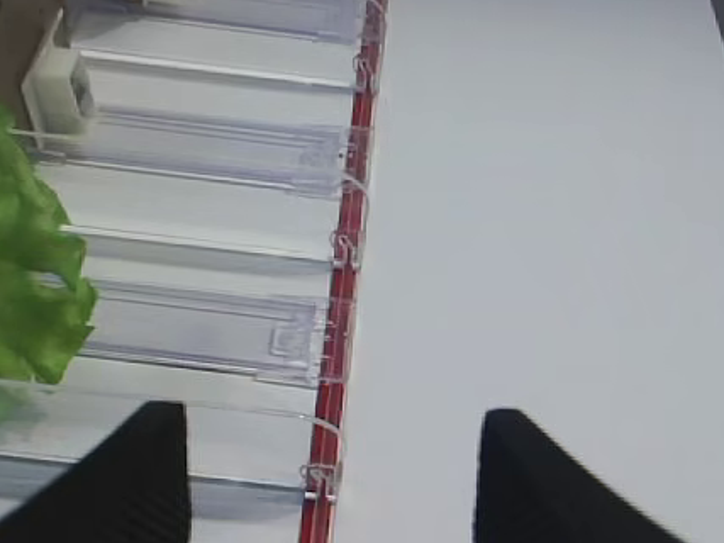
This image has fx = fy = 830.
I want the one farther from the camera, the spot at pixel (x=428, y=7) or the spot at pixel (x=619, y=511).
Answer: That's the spot at pixel (x=428, y=7).
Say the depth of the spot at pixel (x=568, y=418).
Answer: Estimated at 325 millimetres.
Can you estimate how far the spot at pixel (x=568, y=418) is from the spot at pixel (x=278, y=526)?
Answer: Around 120 millimetres, point to point.
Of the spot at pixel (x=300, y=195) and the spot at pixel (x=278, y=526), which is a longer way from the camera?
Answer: The spot at pixel (x=300, y=195) is the more distant one.
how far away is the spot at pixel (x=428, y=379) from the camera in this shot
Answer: It's about 330 millimetres away.
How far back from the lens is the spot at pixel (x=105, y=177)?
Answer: Maybe 379 millimetres.
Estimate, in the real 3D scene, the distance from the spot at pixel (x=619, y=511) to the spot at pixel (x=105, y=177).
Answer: Estimated: 332 millimetres.
